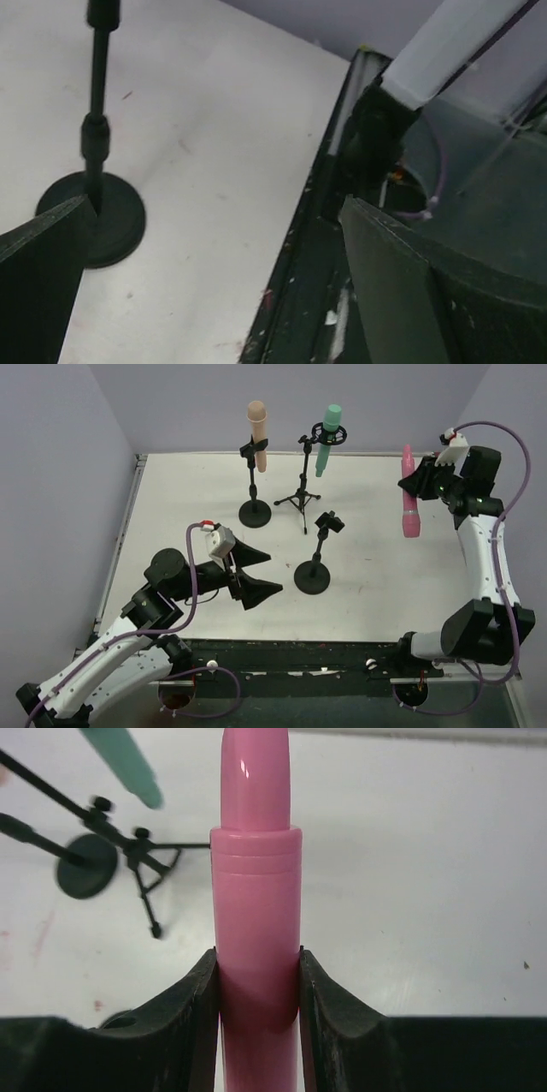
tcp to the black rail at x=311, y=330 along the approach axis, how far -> 66 millimeters
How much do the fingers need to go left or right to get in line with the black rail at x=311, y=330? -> 83 millimeters to the right
